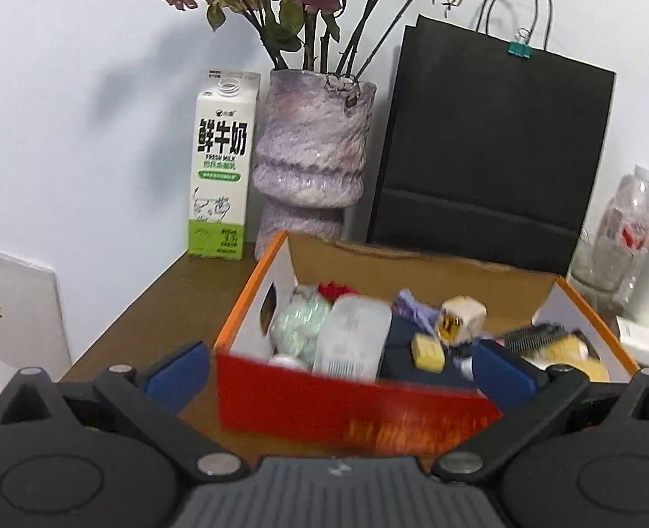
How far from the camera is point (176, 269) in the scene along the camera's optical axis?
48.4cm

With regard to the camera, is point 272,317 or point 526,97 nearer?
point 272,317

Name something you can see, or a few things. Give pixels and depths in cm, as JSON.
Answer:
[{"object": "brown bench", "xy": [151, 314], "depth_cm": 39.1}]

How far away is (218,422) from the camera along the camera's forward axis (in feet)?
0.889

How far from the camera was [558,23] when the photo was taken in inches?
17.36

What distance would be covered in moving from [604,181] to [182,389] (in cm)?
64.1

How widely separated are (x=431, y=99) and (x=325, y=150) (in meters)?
0.130

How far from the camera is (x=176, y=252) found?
0.651 meters

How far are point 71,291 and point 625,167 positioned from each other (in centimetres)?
102.2

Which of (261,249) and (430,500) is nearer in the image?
(430,500)

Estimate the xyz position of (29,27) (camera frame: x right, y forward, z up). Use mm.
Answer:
(-554, 521, 421)

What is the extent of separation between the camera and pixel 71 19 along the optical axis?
0.513 metres

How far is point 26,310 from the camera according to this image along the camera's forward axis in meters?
0.754

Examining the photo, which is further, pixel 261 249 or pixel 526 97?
pixel 261 249

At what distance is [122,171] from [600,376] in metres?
0.694

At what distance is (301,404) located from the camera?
0.249 metres

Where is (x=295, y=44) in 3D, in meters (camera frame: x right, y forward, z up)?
(-0.033, 0.400, 0.235)

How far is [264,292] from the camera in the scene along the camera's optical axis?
35.2 cm
